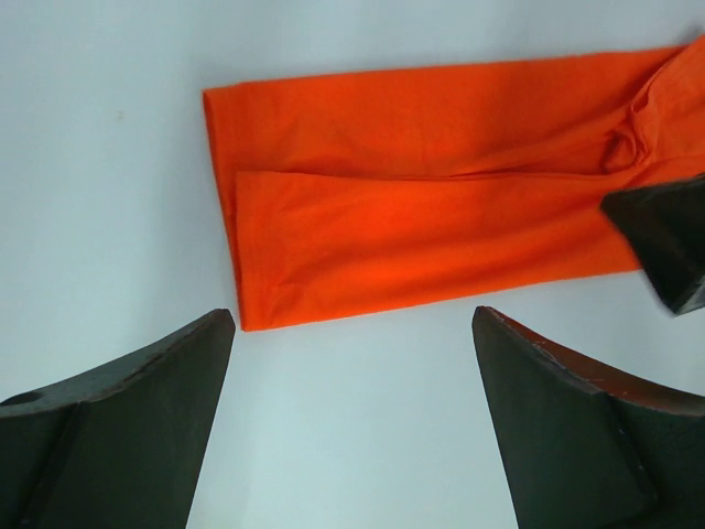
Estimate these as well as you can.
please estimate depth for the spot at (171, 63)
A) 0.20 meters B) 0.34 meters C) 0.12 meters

B) 0.34 meters

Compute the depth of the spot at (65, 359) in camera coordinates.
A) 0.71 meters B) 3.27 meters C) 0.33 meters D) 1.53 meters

C) 0.33 meters

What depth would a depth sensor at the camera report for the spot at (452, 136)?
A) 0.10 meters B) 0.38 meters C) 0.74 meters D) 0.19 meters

B) 0.38 meters

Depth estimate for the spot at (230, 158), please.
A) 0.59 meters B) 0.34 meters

B) 0.34 meters

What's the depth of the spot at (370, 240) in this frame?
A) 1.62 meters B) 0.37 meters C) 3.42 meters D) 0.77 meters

B) 0.37 meters

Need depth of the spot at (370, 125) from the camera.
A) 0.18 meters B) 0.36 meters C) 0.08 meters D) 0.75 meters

B) 0.36 meters

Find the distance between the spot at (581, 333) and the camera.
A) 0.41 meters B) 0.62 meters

A) 0.41 meters

